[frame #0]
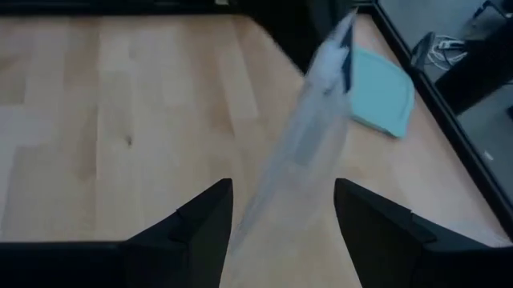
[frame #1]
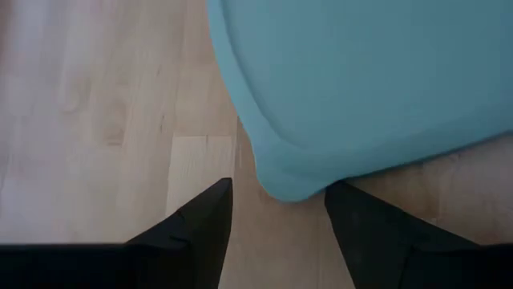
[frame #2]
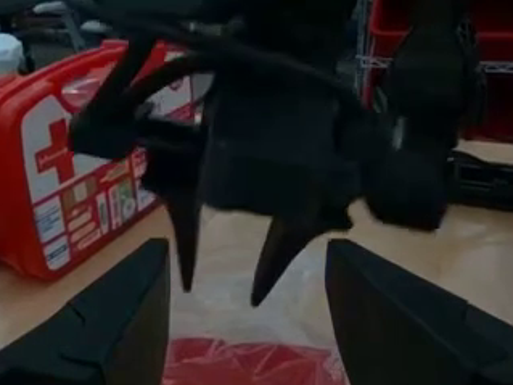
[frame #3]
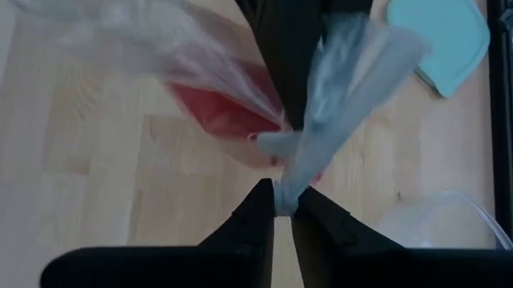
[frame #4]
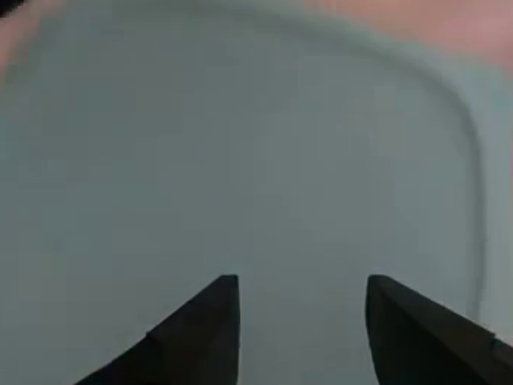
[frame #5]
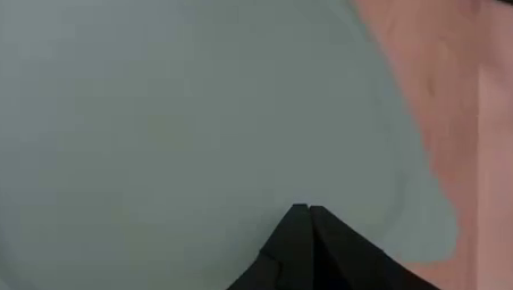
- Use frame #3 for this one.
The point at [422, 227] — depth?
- 34.6 centimeters.
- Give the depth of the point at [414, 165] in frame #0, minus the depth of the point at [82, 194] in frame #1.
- 22.6 centimeters.
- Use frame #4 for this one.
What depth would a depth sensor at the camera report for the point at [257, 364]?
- 18.7 centimeters.
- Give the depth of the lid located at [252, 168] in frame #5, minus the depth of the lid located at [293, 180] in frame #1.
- 7.5 centimeters.
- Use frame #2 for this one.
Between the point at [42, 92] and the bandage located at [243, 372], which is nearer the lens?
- The bandage located at [243, 372].
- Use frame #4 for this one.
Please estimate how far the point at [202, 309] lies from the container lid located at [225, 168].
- 13.3 centimeters.
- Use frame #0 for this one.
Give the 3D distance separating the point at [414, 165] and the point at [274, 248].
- 25.4 centimeters.
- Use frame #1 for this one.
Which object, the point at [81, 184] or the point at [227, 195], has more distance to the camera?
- The point at [81, 184].
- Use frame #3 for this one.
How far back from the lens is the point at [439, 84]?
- 37.2 centimeters.
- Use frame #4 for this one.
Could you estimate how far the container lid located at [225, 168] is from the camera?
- 21.5 centimeters.
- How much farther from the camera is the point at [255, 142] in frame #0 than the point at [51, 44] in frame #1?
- 15.5 centimeters.
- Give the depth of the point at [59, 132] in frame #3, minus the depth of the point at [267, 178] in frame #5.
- 7.0 centimeters.
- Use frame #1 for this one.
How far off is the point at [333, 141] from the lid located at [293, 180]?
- 2.4 centimeters.
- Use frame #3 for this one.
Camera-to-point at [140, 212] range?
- 26.6 centimeters.
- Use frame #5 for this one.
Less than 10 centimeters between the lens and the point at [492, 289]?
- No.
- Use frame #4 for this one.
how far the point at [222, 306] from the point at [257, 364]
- 11.1 centimeters.
